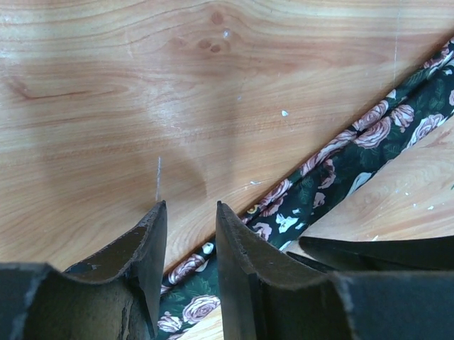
Question: lateral offset of the rose-printed fabric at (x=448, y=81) from the gripper fingers in inches? No need to be exact. Just the number. Count right as positive.
Answer: 6

